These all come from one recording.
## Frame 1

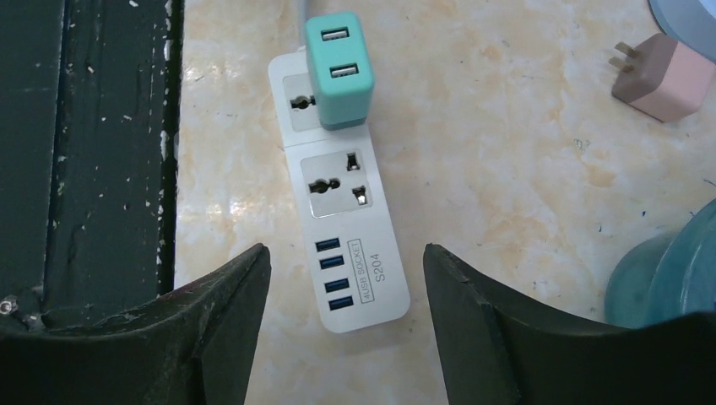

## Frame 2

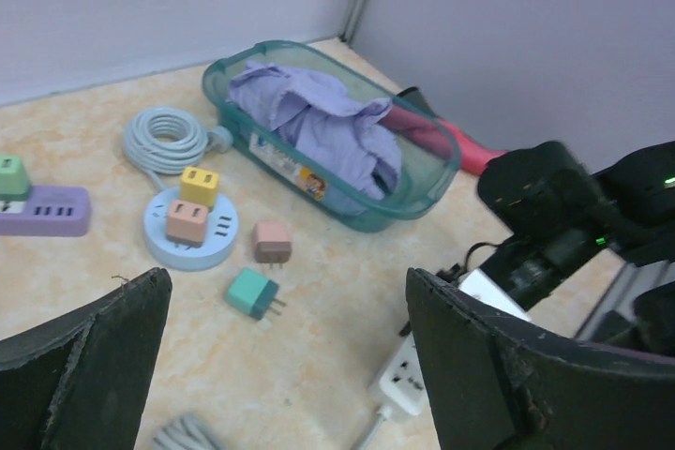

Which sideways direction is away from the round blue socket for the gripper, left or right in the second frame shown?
Right.
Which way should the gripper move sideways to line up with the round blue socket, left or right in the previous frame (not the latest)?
Right.
